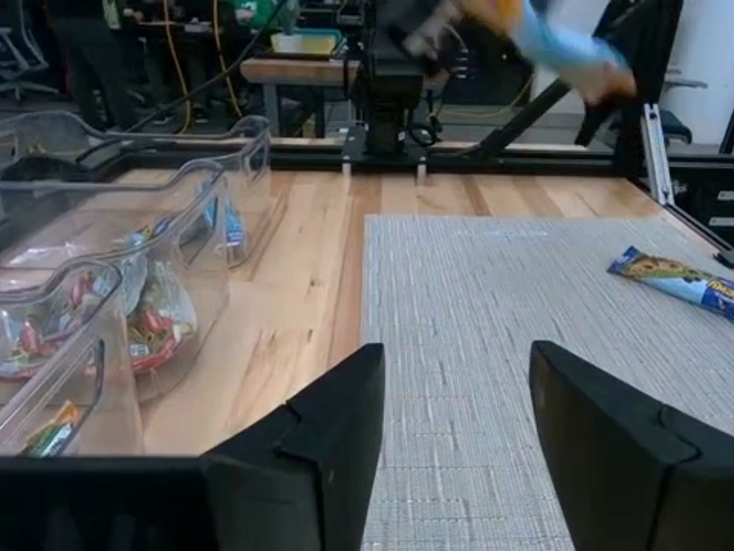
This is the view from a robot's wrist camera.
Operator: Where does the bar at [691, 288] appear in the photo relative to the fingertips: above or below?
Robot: The bar at [691, 288] appears above the fingertips in the photo.
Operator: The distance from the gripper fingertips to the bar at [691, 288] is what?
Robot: 38.7 cm in a straight line.
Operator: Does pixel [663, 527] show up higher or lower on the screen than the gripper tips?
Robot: In the image, pixel [663, 527] appears lower than the gripper tips.
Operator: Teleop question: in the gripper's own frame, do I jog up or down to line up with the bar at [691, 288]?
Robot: The gripper should go down.
